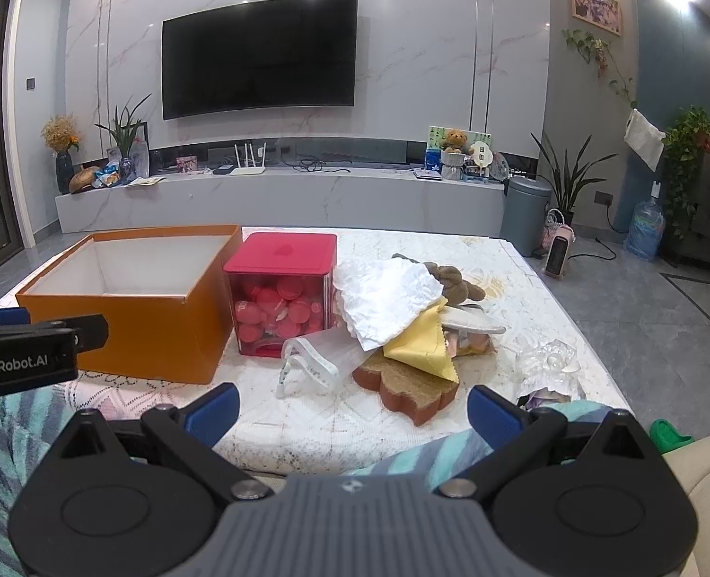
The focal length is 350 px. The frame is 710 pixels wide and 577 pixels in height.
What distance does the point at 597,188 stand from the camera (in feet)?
6.811

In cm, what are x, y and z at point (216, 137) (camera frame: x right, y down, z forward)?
(-90.1, -99.6, 205.0)

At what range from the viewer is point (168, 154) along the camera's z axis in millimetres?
2119

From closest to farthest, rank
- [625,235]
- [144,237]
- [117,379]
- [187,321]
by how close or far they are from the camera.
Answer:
[187,321]
[117,379]
[144,237]
[625,235]

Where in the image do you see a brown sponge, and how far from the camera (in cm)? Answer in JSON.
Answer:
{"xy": [407, 385], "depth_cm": 35.9}

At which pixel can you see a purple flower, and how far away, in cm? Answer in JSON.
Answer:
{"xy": [549, 367], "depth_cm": 34.7}

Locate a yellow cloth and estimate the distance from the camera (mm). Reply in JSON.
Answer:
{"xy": [422, 345], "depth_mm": 375}

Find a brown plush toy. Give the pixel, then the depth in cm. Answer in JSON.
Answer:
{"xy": [455, 277], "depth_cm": 44.4}

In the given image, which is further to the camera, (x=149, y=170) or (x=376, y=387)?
(x=149, y=170)

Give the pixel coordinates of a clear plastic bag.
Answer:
[313,362]

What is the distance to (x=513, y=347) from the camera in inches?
18.37

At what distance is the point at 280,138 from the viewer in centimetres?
206.9

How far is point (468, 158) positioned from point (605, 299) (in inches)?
44.79

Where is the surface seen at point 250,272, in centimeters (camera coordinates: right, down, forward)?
(-11.5, -1.8, 37.9)

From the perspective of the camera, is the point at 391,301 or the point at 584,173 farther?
the point at 584,173

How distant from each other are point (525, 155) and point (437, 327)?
7.016 feet

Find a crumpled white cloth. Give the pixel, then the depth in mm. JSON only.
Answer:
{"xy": [384, 296], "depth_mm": 431}

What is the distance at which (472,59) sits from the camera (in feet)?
5.710

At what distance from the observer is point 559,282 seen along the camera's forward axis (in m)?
1.580

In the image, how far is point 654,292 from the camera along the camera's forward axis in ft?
5.053

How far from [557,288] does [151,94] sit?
9.011ft

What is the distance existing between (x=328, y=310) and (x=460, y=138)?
1850mm

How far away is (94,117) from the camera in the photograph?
1.915m
